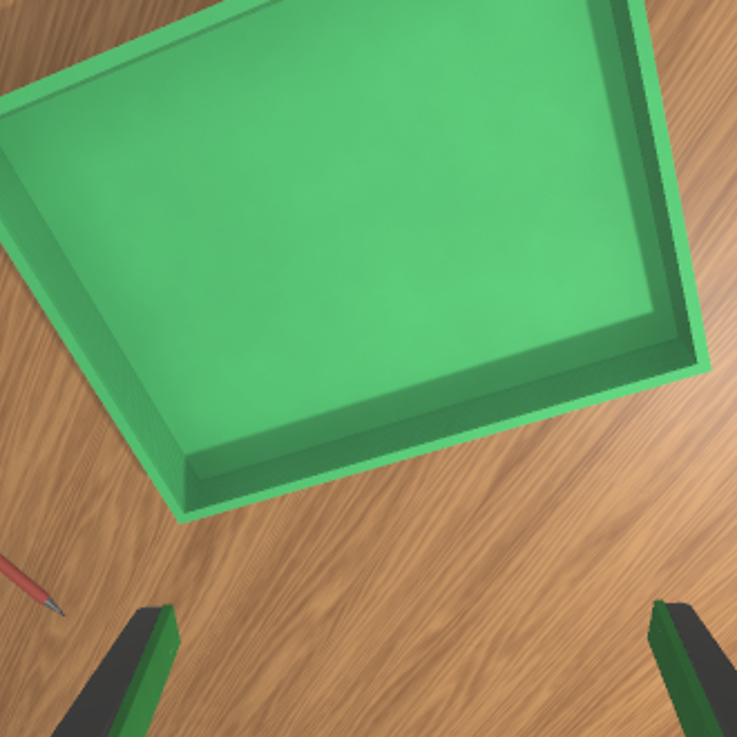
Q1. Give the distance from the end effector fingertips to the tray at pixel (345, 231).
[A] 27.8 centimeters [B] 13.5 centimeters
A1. [A] 27.8 centimeters

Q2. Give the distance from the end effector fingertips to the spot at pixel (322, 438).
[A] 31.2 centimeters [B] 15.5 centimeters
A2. [A] 31.2 centimeters

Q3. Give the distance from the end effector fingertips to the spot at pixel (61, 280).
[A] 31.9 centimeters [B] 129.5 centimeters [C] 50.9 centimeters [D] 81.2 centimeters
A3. [A] 31.9 centimeters

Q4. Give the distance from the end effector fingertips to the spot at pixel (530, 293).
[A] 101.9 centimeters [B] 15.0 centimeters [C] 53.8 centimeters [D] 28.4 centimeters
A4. [D] 28.4 centimeters

